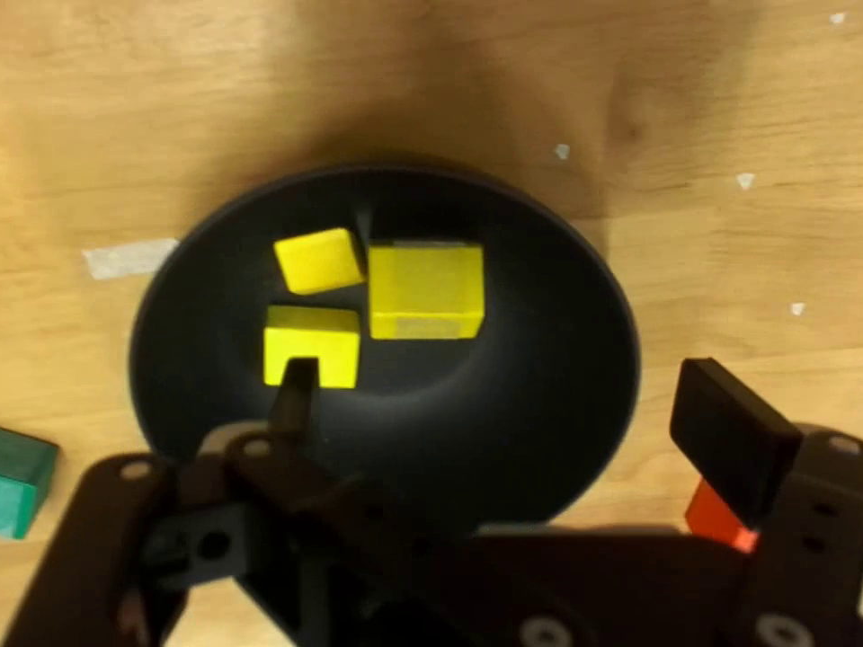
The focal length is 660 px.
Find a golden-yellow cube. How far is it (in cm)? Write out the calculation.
Location: (424, 277)
Endpoints: (369, 291), (483, 291)
Size in the image = 483 - 369 = 114 px
True size ~ 4.0 cm
Distance from the camera = focal length * true size / size in the image = 660 * 4.0 / 114 = 23.2 cm
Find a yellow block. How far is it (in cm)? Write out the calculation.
Location: (308, 331)
Endpoints: (264, 345), (358, 349)
Size in the image = sqrt((358 - 264)**2 + (349 - 345)**2) = 94 px
True size ~ 3.6 cm
Distance from the camera = focal length * true size / size in the image = 660 * 3.6 / 94 = 25.3 cm
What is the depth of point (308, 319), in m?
0.261
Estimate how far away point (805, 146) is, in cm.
24.7
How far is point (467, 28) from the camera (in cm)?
22.2
